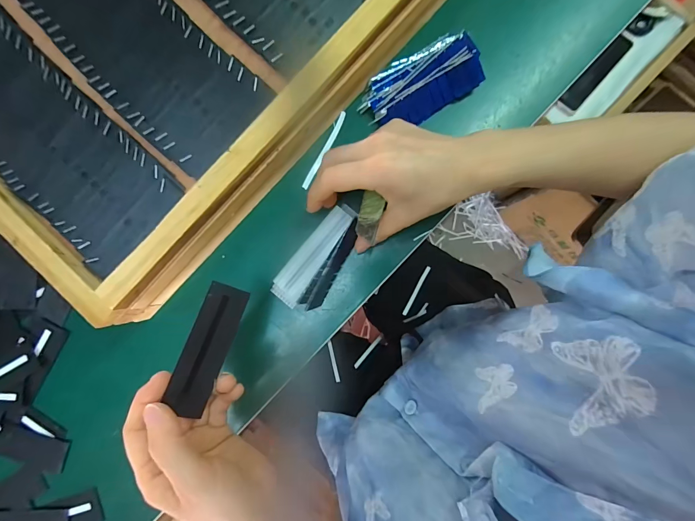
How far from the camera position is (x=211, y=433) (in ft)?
0.829

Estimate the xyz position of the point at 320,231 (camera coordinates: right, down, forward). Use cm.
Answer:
(-2.4, -2.5, 29.0)

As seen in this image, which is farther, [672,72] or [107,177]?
[672,72]

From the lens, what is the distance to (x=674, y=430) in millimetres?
147

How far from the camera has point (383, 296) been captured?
493mm

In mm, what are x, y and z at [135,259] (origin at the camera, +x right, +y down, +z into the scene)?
(-156, 0, 248)

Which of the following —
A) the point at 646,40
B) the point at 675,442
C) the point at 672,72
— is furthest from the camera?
the point at 672,72

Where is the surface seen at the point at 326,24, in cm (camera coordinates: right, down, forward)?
(-1.6, -18.5, 26.5)

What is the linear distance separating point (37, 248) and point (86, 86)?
135mm

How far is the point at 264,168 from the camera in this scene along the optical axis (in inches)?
10.71

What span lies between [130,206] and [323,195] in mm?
150

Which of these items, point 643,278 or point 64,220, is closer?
point 643,278

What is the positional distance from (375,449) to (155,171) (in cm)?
28.8

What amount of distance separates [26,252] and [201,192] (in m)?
0.141

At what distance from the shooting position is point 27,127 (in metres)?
0.268

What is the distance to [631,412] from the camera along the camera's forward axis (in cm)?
16.2

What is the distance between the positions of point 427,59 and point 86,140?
28.8 cm

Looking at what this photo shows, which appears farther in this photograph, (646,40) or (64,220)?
(646,40)

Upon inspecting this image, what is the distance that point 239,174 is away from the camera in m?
0.251

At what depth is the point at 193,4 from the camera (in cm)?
27.4

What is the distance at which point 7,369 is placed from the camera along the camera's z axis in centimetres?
30.8

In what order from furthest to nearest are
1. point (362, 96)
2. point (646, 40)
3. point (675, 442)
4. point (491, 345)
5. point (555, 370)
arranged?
point (646, 40) > point (362, 96) > point (491, 345) > point (555, 370) > point (675, 442)

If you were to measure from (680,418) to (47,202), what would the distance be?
1.363ft
